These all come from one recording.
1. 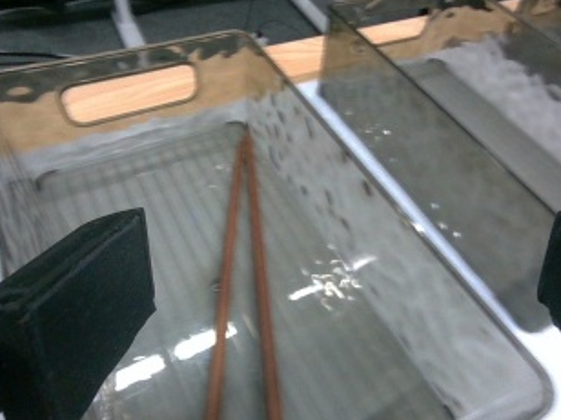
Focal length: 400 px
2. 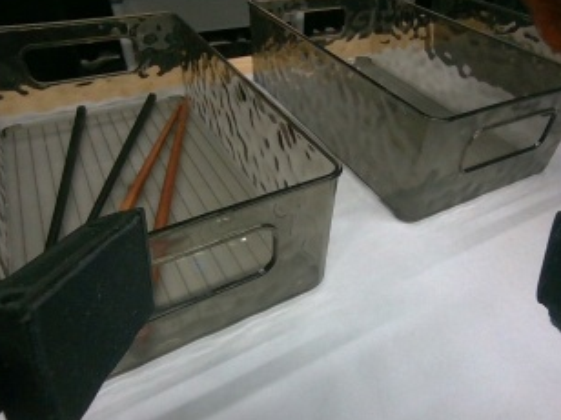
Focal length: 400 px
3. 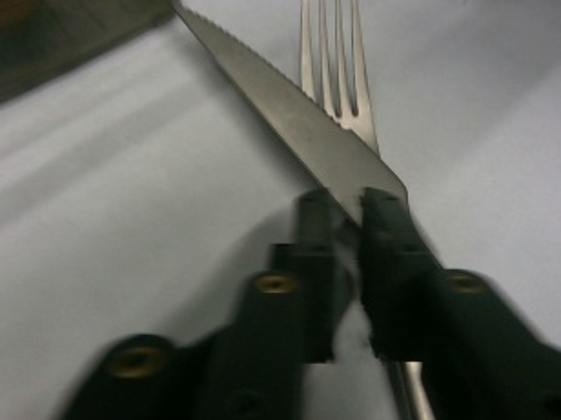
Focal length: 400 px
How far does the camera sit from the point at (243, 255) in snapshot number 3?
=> approximately 4.4 in
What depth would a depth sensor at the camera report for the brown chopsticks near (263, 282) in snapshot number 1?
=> approximately 8.8 in
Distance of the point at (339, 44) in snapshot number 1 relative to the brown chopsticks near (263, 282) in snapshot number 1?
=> approximately 7.5 in
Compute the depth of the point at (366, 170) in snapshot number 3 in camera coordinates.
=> approximately 4.1 in
